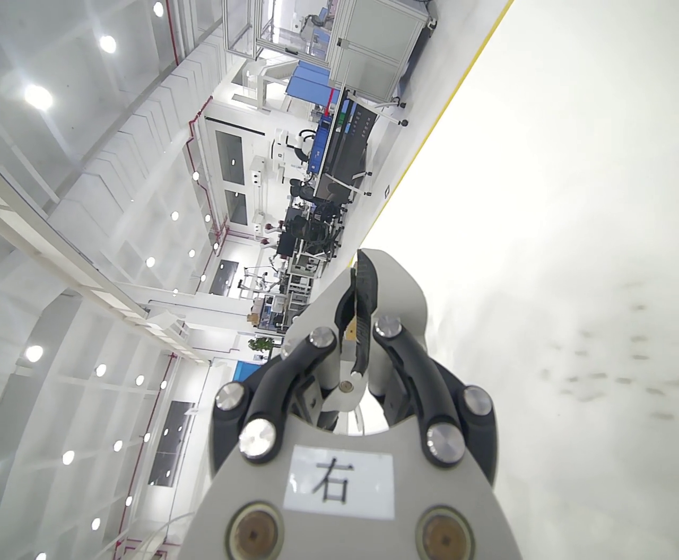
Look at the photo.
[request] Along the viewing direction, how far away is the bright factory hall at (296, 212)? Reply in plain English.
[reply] 16.5 feet or so.
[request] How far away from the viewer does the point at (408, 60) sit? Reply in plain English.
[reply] The point at (408, 60) sits about 9.0 feet away.
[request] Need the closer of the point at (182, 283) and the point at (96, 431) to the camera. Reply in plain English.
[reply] I'd say the point at (96, 431).
